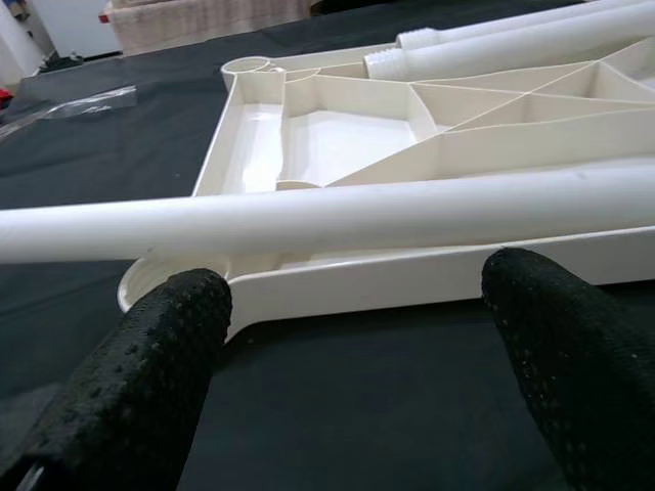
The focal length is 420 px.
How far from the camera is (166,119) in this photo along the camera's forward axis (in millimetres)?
418

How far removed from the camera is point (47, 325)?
8.56 inches

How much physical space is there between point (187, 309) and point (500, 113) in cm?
27.8

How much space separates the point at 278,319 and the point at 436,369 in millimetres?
76

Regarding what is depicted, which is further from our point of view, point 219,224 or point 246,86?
point 246,86

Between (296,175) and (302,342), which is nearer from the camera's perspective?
(302,342)

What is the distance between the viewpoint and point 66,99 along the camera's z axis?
20.10 inches

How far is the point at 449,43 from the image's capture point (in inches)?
14.32

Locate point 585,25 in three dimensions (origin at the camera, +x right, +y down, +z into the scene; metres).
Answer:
(0.213, -0.185, 0.350)

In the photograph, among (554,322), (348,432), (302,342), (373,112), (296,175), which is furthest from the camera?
(373,112)

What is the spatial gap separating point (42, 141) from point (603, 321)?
1.643 feet

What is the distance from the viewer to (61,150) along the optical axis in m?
0.394

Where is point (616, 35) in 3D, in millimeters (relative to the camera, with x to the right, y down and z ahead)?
(240, -177, 351)

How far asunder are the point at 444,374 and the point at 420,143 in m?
0.143

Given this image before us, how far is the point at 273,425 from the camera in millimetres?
160

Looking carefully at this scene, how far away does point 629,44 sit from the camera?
1.171 ft

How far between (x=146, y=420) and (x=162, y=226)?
0.128 m

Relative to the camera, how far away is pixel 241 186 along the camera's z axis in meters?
0.281

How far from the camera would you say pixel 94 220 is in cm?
17.7

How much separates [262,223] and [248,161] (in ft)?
0.475

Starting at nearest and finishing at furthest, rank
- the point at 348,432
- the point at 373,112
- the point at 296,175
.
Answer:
the point at 348,432, the point at 296,175, the point at 373,112

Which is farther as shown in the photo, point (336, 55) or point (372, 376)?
point (336, 55)

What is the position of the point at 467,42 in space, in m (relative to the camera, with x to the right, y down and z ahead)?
(0.116, -0.175, 0.359)
